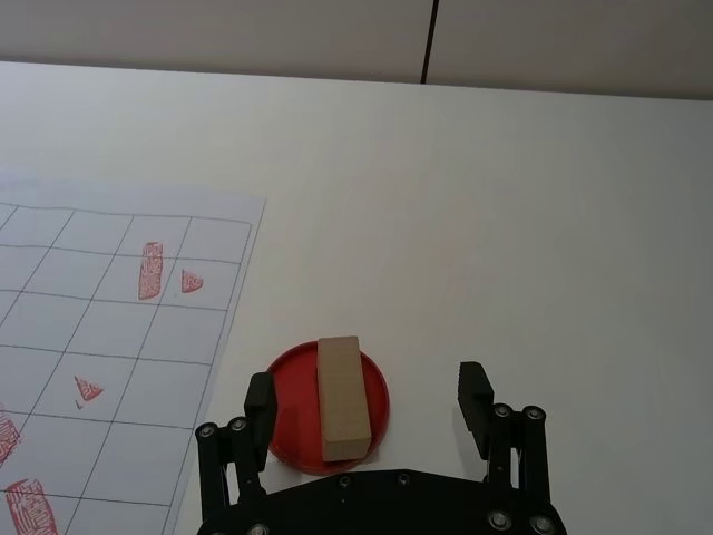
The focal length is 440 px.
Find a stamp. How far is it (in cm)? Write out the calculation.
Pixel: (339, 398)
Endpoints: (340, 336), (348, 460)
Span in the image = √((348 − 340)² + (460 − 336)²) = 124 px
True span ≈ 5.4 cm
Depth = focal length × true span / span in the image = 440 × 5.4 / 124 = 19.2 cm
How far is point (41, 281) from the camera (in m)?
0.26
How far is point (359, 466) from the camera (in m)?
0.21
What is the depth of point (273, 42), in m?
0.38
